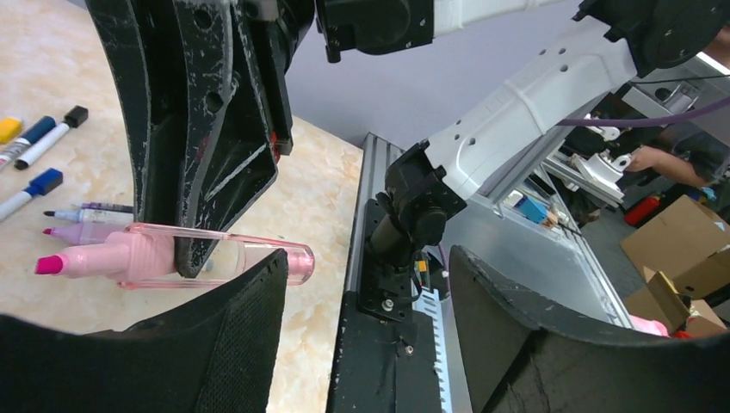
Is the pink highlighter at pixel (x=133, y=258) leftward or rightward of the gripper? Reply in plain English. Horizontally, the pink highlighter at pixel (x=133, y=258) is offset from the gripper to the left.
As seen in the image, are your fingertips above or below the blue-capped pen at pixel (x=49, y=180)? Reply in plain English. The fingertips appear below the blue-capped pen at pixel (x=49, y=180) in the image.
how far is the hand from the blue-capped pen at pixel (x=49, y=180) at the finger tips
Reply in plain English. Distance from the claw tips to the blue-capped pen at pixel (x=49, y=180) is estimated at 13.2 inches.
